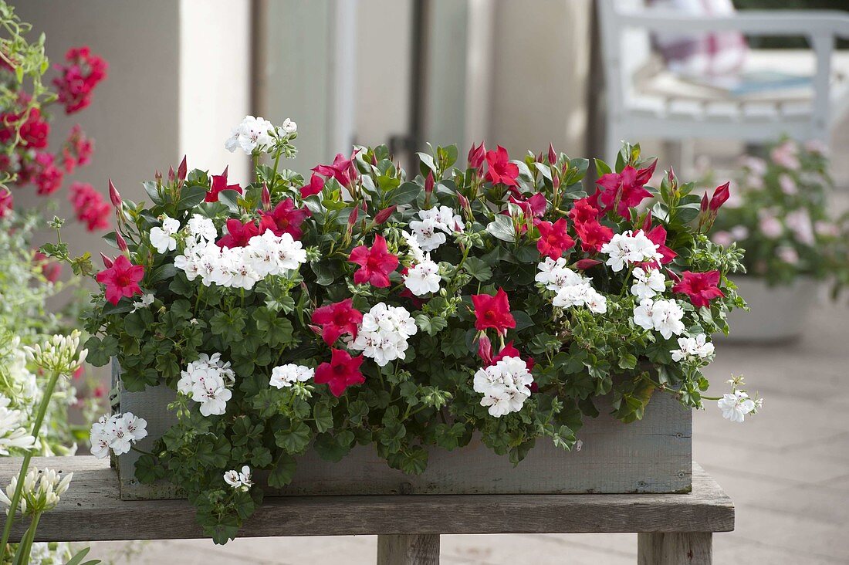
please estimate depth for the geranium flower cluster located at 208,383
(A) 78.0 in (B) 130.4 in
(A) 78.0 in
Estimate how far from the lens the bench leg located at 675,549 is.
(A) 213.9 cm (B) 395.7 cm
(A) 213.9 cm
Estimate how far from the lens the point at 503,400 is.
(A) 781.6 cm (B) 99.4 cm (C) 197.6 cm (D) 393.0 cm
(C) 197.6 cm
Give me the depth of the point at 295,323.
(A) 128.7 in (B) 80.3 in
(B) 80.3 in
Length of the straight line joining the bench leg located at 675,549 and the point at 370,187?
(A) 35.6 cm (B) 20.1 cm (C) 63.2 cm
(C) 63.2 cm
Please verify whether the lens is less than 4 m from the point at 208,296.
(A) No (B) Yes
(B) Yes
